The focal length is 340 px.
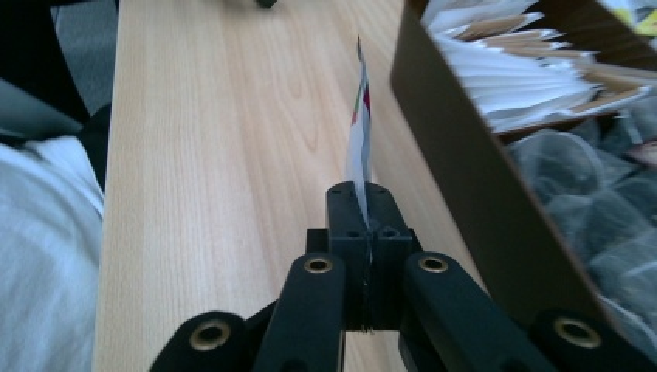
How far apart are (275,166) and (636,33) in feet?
0.72

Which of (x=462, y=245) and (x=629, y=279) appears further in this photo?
(x=462, y=245)

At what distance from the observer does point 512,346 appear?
0.05 metres

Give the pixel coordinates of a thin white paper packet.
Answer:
(358, 140)

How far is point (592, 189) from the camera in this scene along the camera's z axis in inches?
5.32

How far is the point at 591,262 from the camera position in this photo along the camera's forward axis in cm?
12.4

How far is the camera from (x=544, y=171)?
0.454 feet

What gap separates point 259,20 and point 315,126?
127 millimetres

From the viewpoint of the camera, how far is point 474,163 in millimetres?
155

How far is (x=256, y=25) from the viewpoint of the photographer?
0.917 feet

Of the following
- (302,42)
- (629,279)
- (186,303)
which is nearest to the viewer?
(629,279)

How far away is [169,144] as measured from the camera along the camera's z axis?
0.21 metres

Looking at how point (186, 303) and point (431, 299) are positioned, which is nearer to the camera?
point (431, 299)

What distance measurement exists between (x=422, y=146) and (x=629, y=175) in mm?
98

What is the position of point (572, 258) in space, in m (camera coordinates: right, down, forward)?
(0.081, 0.024, 0.111)

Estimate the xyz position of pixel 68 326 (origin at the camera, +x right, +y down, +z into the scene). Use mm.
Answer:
(-144, 78, 186)

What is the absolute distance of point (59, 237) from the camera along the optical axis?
8.39 inches

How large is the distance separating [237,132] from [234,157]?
20 millimetres
